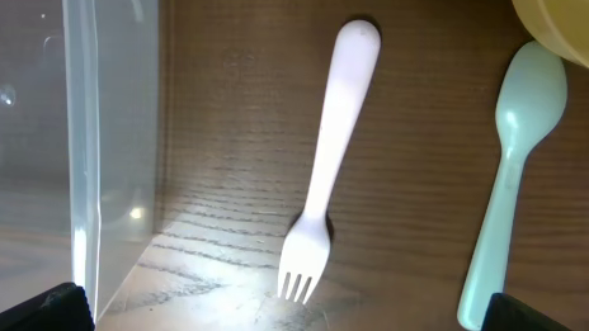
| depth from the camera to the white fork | 21.9 cm. |
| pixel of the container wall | <81, 136> |
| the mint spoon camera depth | 21.7 cm. |
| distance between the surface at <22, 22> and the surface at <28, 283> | 15.3 cm. |
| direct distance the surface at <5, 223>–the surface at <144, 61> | 13.1 cm. |
